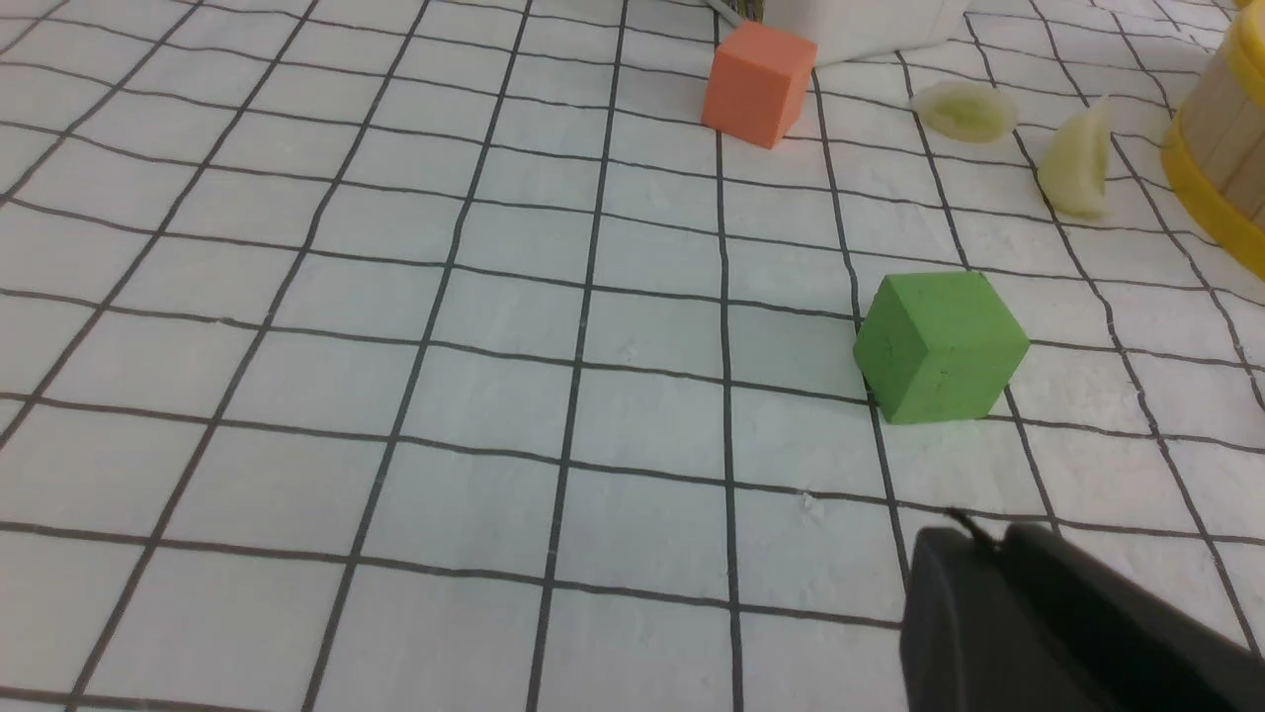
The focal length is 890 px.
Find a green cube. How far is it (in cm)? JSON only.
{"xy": [942, 342], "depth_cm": 27.2}
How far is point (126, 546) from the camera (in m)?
0.229
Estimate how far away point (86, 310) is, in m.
0.285
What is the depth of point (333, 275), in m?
0.311
